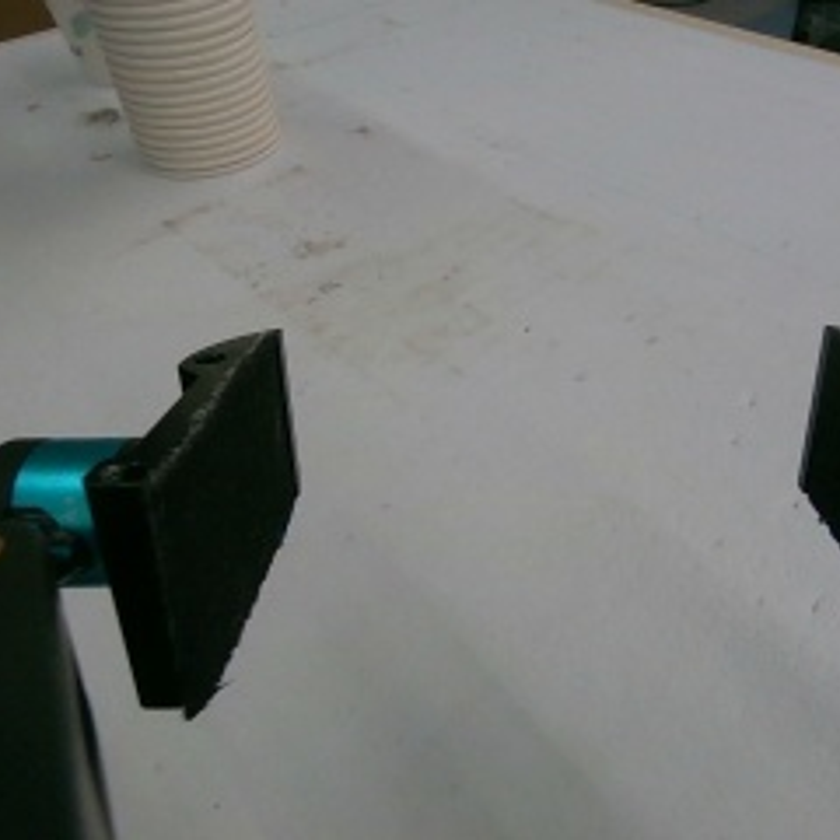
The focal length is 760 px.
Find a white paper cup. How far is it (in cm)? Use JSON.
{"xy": [187, 64], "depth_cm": 34.5}
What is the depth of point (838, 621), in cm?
18.9
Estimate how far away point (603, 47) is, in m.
0.483
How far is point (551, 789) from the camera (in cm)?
16.4
